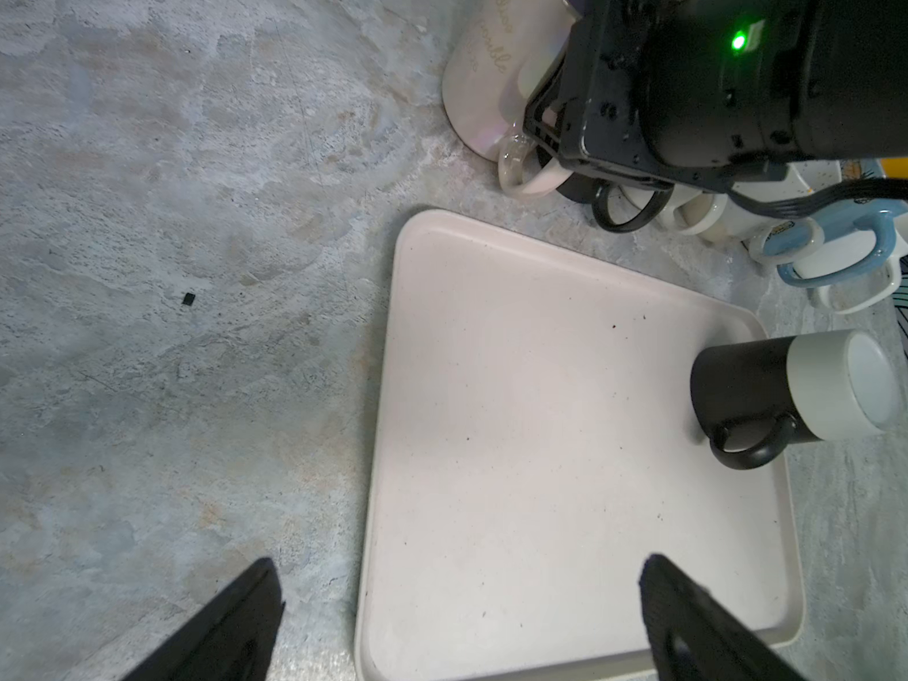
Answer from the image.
From the camera's view, is it false that the mug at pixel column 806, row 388 is to the left of the gripper?
Answer: Yes.
Is the mug's pixel x-coordinate less than half the image width?
Answer: No.
If the camera image were accidentally flipped horizontally once, which side of the gripper would the handle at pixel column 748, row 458 be on, left or right?
Answer: Left.
